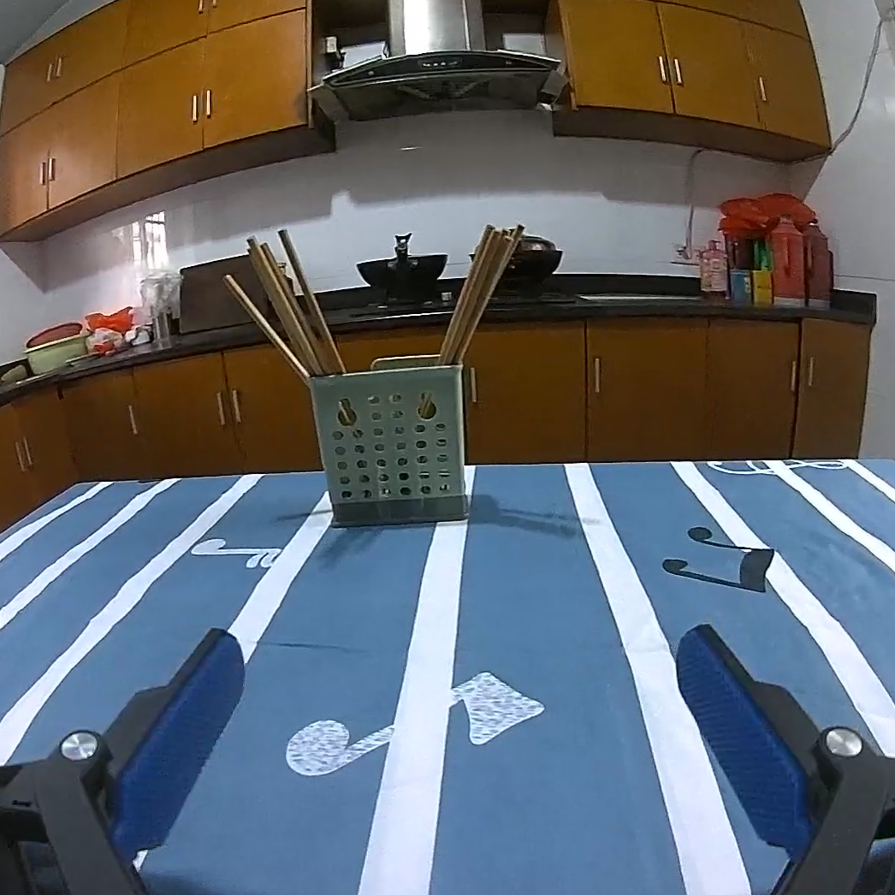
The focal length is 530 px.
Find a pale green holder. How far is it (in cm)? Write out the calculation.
Position in the image: (389, 423)
Edge pixels: (319, 444), (463, 437)
Size in the image = sqrt((463 - 319)**2 + (444 - 437)**2) = 144 px
Real size ~ 13.0 cm
Distance = focal length * real size / size in the image = 530 * 13.0 / 144 = 47.8 cm
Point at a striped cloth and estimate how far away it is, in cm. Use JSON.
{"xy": [461, 782], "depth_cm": 22.0}
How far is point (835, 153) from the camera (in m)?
1.407
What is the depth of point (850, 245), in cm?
150.6
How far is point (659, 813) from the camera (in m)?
0.190
